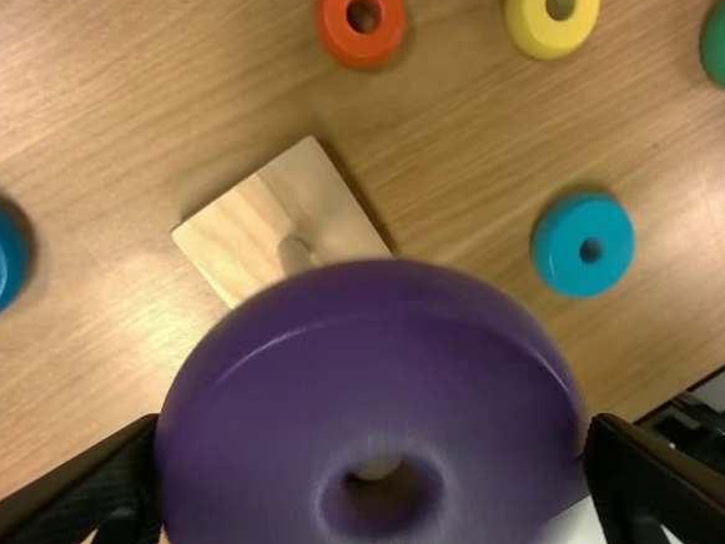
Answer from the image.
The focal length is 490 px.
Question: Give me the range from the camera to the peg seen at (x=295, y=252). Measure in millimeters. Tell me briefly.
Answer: That's 228 mm.

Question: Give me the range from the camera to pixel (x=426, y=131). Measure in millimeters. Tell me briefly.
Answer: That's 266 mm.

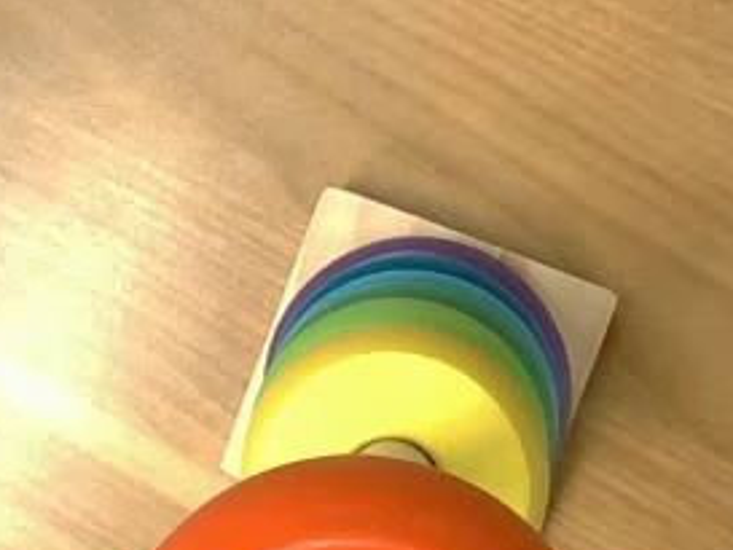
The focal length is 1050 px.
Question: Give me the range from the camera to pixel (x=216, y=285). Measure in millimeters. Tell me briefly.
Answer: That's 302 mm.

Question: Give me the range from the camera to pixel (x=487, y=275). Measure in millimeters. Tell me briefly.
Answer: That's 247 mm.

